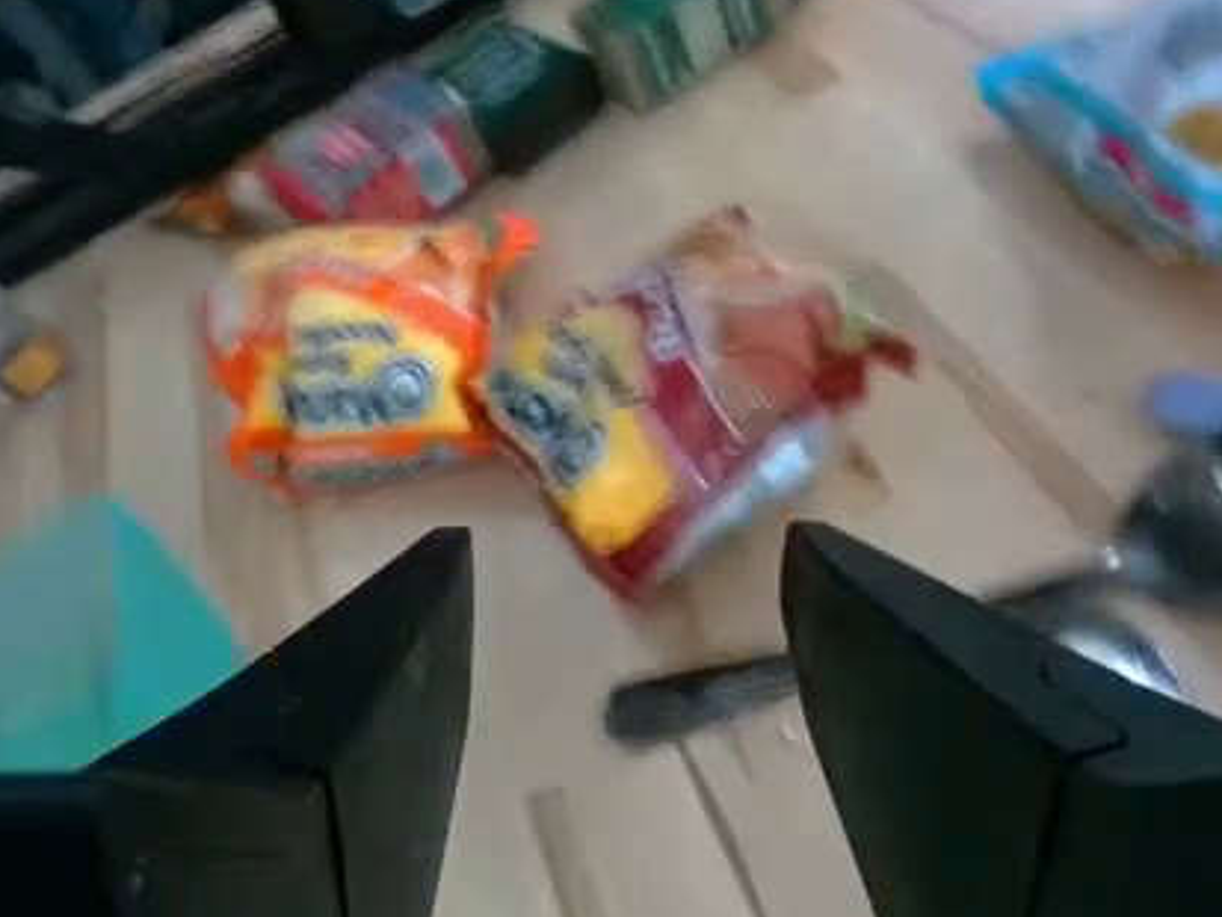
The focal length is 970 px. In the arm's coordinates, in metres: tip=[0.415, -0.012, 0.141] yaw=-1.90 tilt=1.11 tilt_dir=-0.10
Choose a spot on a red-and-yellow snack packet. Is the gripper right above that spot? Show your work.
Red-and-yellow snack packet: pixel (696, 421)
Where the gripper would land: (886, 907)
Offset right in the picture ≈ -0.017 m
Offset up in the picture ≈ 0.105 m
Picture right, in the arm's axes = (cos(yaw), sin(yaw)) = (cos(-1.90), sin(-1.90)) = (-0.323, -0.946)
Picture up, in the arm's axes = (-sin(yaw), cos(yaw)) = (0.946, -0.323)
Move = offset right × picture right + offset up × picture up = -0.017 × (-0.323, -0.946) + 0.105 × (0.946, -0.323) = (0.105, -0.018) m
Goal = tip + move = (0.415, -0.012) + (0.105, -0.018) = (0.520, -0.030) m
Length of the move = √(0.105² + (-0.018)²) = 0.107 m
Lined up (within 0.02 m)? 0.107 ≥ 0.02, so no
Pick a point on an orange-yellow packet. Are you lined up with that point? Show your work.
Orange-yellow packet: pixel (356, 347)
Where the gripper would land: (886, 907)
Offset right in the picture ≈ -0.133 m
Offset up in the picture ≈ 0.178 m
Picture right, in the arm's axes = (cos(yaw), sin(yaw)) = (cos(-1.90), sin(-1.90)) = (-0.323, -0.946)
Picture up, in the arm's axes = (-sin(yaw), cos(yaw)) = (0.946, -0.323)
Move = offset right × picture right + offset up × picture up = -0.133 × (-0.323, -0.946) + 0.178 × (0.946, -0.323) = (0.211, 0.068) m
Goal = tip + move = (0.415, -0.012) + (0.211, 0.068) = (0.626, 0.056) m
Length of the move = √(0.211² + 0.068²) = 0.222 m
Lined up (within 0.02 m)? 0.222 ≥ 0.02, so no
